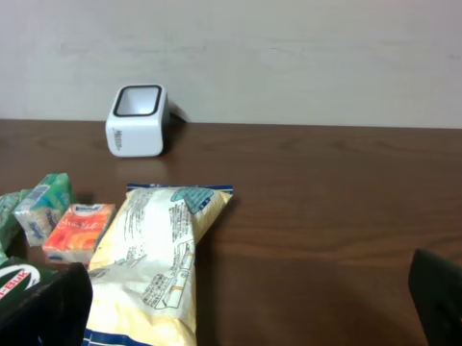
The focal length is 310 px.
How much length does the mint-green packet at pixel x=38, y=211 have?
7.0 centimeters
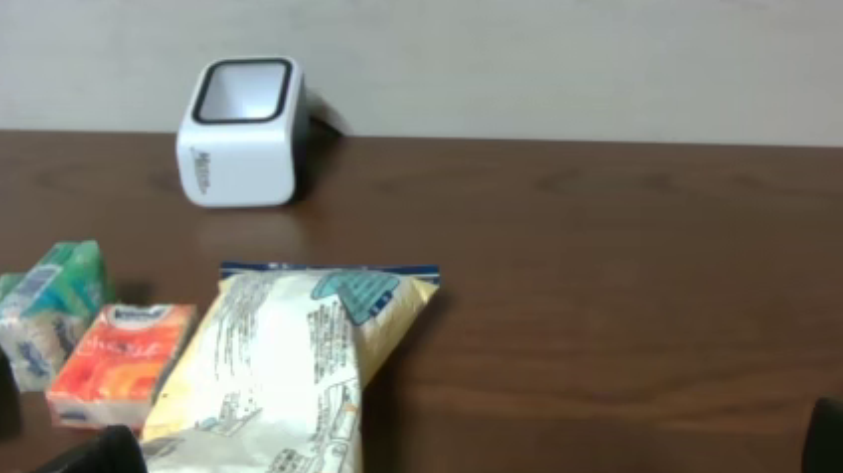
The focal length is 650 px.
How much length does the teal packet at pixel x=42, y=316 have?
7.1 centimeters
